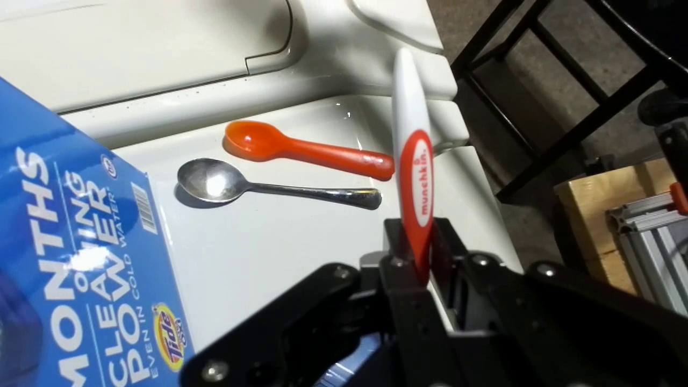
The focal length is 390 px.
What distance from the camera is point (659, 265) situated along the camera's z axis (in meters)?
0.457

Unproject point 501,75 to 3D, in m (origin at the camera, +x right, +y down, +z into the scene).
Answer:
(0.587, -0.455, 1.492)

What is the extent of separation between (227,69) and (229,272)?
0.193m

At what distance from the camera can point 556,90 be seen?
1.487 metres

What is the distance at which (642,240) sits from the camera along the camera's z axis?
0.466 m

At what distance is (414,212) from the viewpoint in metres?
0.151

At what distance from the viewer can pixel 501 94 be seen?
1.469 meters

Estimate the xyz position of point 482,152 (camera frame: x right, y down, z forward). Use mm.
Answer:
(483, -152, 1397)

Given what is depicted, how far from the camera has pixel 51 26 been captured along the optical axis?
1.239 feet

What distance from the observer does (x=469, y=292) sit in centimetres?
11.8

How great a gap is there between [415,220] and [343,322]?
0.051 meters

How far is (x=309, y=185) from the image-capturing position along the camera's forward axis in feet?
1.212

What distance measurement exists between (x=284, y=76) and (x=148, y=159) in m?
0.152

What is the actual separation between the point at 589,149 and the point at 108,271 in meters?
1.586

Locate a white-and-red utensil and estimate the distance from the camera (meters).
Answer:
(412, 112), 0.149 meters

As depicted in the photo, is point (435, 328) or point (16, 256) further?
point (16, 256)

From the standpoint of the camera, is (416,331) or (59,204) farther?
(59,204)

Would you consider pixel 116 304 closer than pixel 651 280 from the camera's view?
Yes
